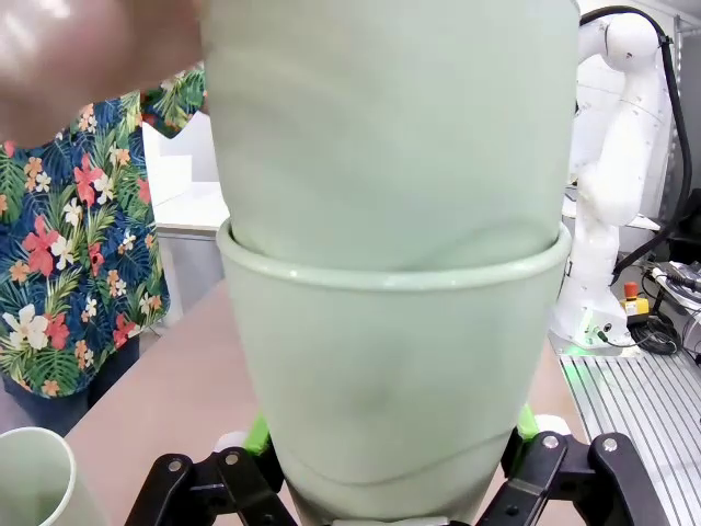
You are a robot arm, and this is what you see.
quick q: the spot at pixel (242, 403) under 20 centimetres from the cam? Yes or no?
no
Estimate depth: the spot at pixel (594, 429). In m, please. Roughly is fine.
It's roughly 0.57 metres from the lens.
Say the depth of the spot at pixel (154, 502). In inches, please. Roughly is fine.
It's 3 inches away.
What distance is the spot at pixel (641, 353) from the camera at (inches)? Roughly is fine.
I'd estimate 30 inches.
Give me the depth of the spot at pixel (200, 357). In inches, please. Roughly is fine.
21 inches from the camera.
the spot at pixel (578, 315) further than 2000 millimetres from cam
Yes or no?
no
